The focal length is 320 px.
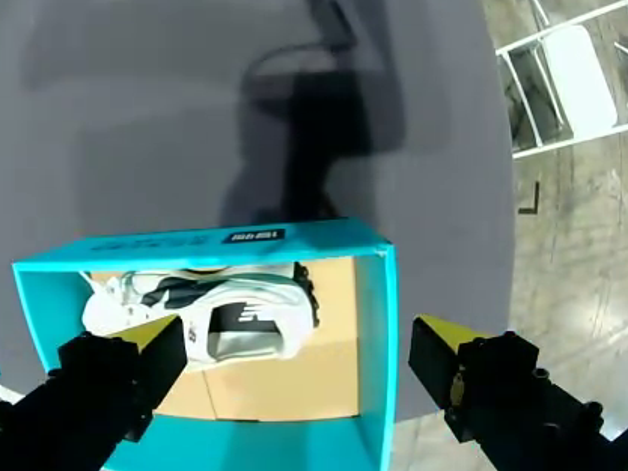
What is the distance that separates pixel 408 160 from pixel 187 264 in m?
0.27

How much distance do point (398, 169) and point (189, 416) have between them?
0.46 m

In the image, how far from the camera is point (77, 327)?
0.32 m

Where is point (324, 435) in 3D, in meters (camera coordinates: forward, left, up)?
(0.381, -0.017, -0.281)

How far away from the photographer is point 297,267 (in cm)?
36.7

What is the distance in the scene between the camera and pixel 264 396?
0.40 metres

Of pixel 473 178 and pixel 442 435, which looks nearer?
pixel 473 178

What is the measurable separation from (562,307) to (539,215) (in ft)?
1.97

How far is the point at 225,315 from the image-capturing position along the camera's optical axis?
33.8 centimetres

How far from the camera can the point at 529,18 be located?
105.7cm

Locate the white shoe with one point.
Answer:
[214,313]

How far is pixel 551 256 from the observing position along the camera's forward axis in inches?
50.26

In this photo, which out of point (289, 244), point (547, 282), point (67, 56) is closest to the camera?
point (289, 244)

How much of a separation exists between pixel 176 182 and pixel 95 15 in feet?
0.98

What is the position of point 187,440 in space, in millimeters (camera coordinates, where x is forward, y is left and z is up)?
(360, 173, -299)

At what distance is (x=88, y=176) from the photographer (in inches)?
13.41

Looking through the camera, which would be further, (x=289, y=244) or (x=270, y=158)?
(x=270, y=158)

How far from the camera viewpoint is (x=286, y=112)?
13.55 inches
